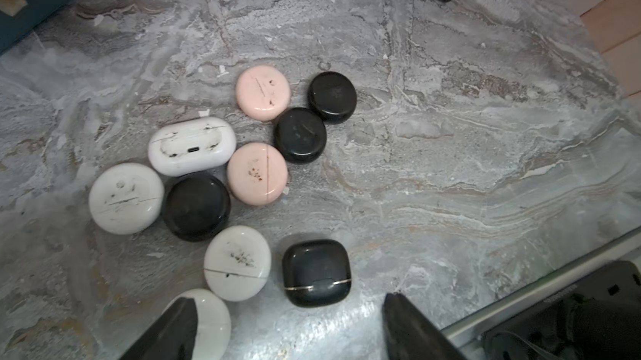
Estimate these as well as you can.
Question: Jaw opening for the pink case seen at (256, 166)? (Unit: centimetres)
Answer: 4.7 cm.

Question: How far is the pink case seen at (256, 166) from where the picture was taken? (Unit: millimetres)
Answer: 203 mm.

